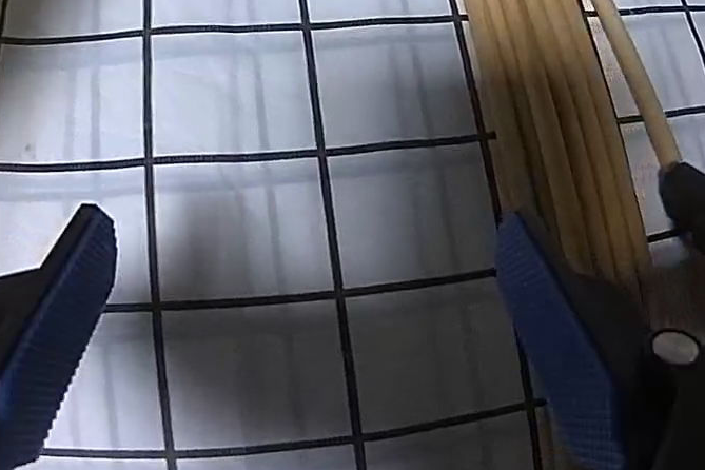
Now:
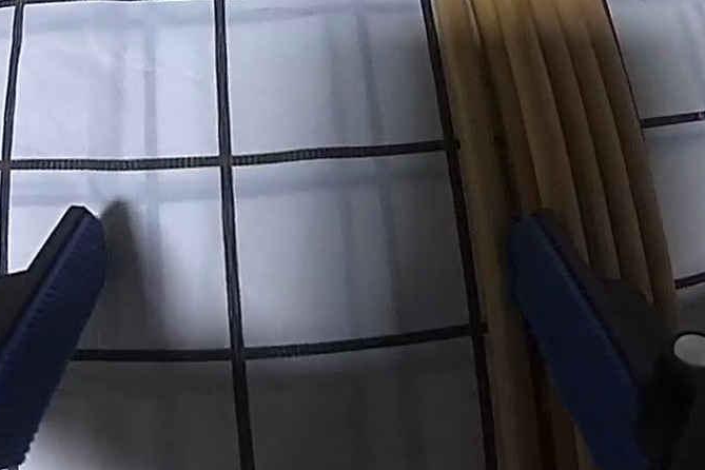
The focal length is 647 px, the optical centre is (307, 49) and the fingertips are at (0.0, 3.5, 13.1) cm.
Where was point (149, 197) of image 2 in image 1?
[265, 181]
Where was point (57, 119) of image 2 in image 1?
[187, 125]
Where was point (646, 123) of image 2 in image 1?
[625, 126]
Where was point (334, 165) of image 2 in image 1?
[401, 154]
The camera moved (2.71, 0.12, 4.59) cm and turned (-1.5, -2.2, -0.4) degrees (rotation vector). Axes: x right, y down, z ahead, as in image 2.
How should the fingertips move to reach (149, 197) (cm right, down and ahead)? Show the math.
In image 1: (265, 181)
Lens distortion: small
Corrected for the turn = (265, 181) rotated by (1.5, 2.2, 0.4) degrees = (289, 163)
Disparity in x = 289 - 149 = 140 px
Pixels from centre = 289 - 307 = -18 px
Depth = (focal length * move right - pixels from centre * move ahead) / disparity = (647 * 2.71 - (-18) * 4.59) / 140 = (1753.37 - (-82.62)) / 140 = 1835.99 / 140 = 13.1 cm
Right of the camera = (x - centre x) * depth / focal length = (149 - 307) * 13.1 / 647 = -3.2 cm
Down from the camera = (y - centre y) * depth / focal length = (197 - 49) * 13.1 / 647 = 3.0 cm
From the fingertips = (right, down, depth) - fingertips = (-3.2, 3.0, 13.1) - (0.0, 3.5, 13.1) = (-3.2, -0.5, 0.0) cm
Between the fingers? maybe
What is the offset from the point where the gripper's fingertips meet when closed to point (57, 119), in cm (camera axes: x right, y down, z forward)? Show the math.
In image 1: (187, 125)
Lens distortion: too large to triangulate
Depth by eye ~ 12.9 cm
Right of the camera ~ -5.3 cm
Down from the camera ~ 1.5 cm
From the fingertips = (right, down, depth) - fingertips = (-5.3, 1.5, 12.9) - (0.0, 3.5, 13.1) = (-5.3, -2.0, -0.2) cm
Between the fingers? no
